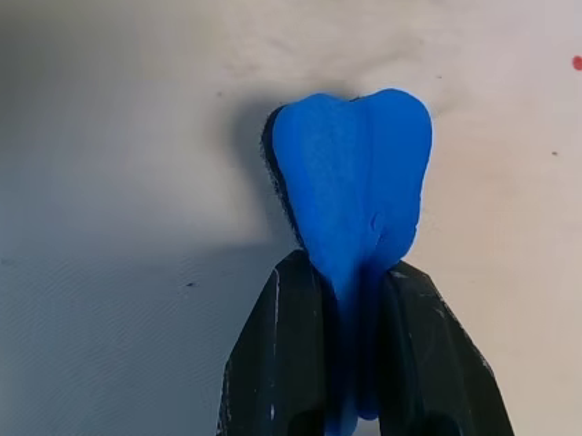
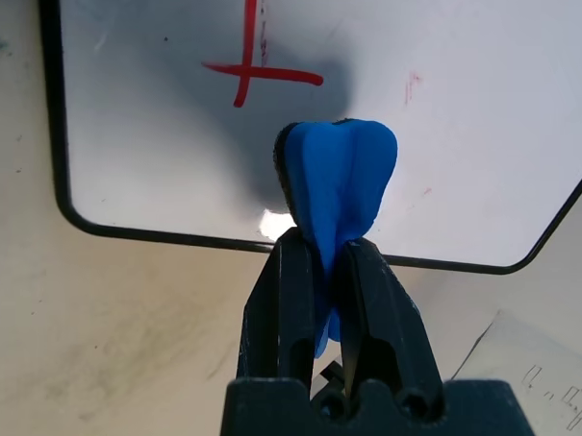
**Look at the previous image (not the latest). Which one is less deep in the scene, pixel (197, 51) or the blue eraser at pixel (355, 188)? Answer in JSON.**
{"result": "blue eraser at pixel (355, 188)"}

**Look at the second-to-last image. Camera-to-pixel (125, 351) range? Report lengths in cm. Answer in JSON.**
{"result_cm": 13.0}

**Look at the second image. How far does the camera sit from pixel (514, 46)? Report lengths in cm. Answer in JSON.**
{"result_cm": 13.9}

